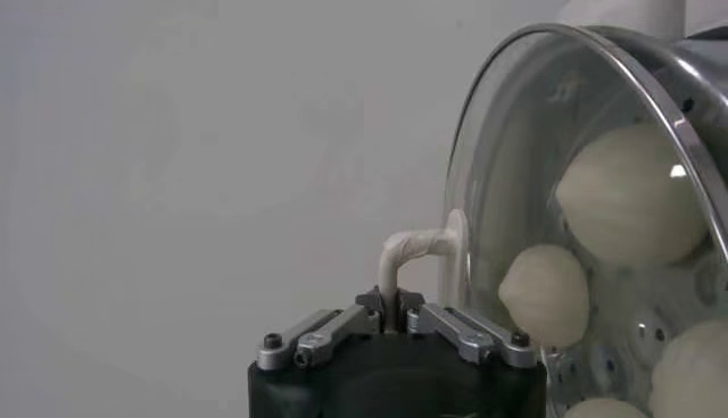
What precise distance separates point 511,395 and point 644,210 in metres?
0.111

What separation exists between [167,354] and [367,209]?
326mm

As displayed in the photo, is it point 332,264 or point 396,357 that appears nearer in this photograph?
point 396,357

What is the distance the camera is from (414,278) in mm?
501

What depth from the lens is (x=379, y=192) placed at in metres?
0.491

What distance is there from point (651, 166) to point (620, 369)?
12.9cm

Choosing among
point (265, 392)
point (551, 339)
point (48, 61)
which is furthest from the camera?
point (48, 61)

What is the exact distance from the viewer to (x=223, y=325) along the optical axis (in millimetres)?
490

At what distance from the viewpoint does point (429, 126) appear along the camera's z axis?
49.0cm

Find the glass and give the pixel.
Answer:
[512, 172]

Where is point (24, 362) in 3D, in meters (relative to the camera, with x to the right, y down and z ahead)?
(-0.441, 0.197, 0.480)

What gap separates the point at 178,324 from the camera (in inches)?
19.20

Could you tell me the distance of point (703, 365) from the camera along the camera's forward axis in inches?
5.09

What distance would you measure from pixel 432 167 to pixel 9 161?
0.537 meters

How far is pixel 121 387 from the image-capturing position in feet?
1.601

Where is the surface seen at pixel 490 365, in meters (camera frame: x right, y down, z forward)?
(0.050, 0.062, 0.150)

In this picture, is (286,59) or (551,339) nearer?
(551,339)

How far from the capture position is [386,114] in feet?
1.595

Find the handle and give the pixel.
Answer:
[412,252]
